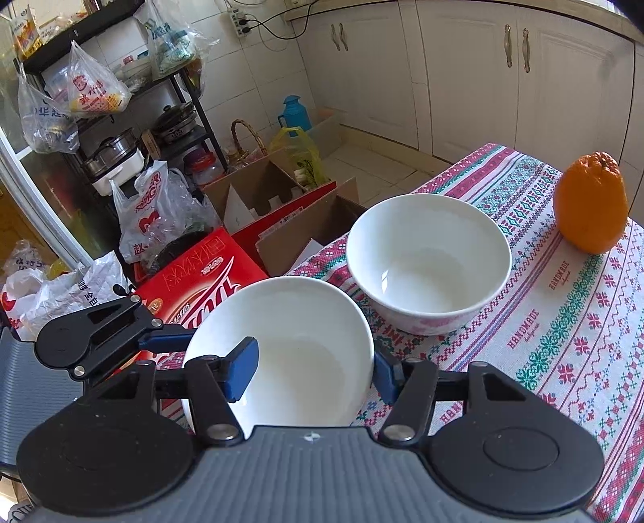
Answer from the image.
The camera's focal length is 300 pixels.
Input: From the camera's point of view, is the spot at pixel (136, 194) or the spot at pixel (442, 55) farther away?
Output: The spot at pixel (136, 194).
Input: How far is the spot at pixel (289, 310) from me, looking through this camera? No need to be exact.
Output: 17 cm.
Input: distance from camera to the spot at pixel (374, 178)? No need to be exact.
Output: 132 cm.
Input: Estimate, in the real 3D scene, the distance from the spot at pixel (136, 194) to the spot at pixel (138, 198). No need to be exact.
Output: 7 cm.
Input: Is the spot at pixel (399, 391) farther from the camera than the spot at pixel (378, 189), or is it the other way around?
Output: The spot at pixel (378, 189).
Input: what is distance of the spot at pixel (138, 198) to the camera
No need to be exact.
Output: 93 cm.
